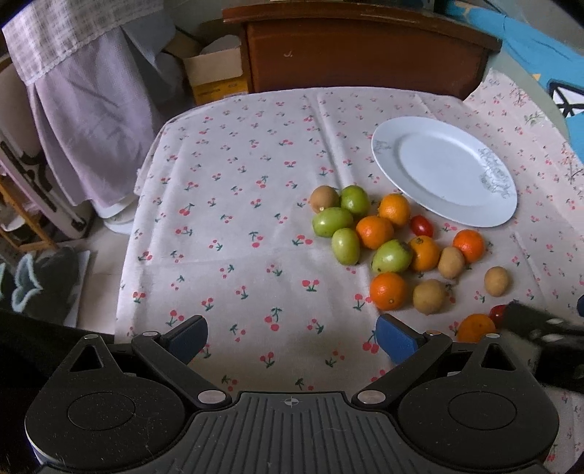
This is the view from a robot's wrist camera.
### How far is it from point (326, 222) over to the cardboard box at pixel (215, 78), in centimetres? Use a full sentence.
In the real scene, point (326, 222) and the cardboard box at pixel (215, 78) are separated by 47.1 cm, point to point.

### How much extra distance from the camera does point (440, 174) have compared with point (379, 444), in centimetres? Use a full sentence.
With point (379, 444) set to zero depth, point (440, 174) sits at 24.0 cm.

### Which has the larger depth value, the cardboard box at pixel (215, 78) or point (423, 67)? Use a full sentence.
Out of the cardboard box at pixel (215, 78) and point (423, 67), the one further from the camera is the cardboard box at pixel (215, 78).

